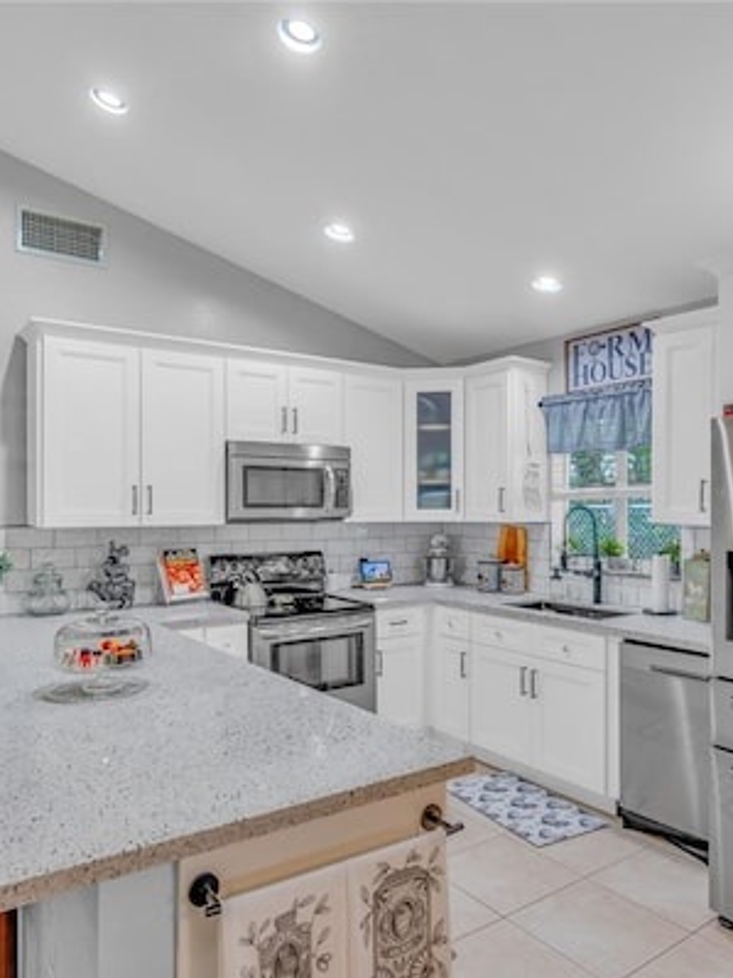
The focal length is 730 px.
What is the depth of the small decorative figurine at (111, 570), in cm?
386.5
